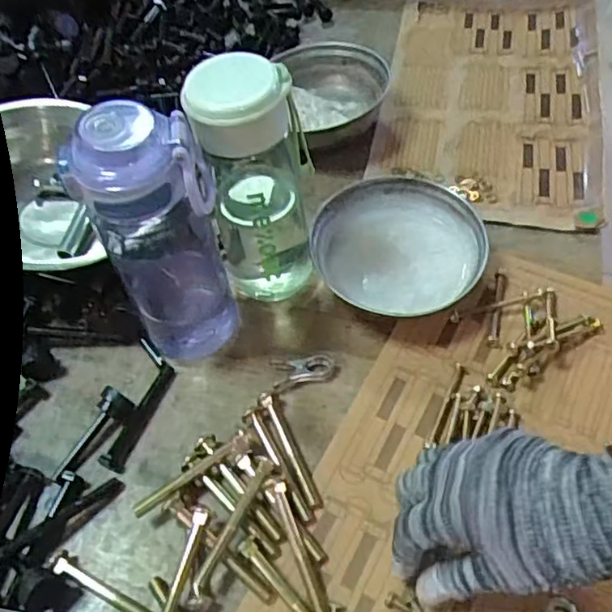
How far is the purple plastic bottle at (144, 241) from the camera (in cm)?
45.6
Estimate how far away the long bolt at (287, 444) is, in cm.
46.3
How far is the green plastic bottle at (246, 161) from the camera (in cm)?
48.3
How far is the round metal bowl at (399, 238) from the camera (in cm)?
53.4
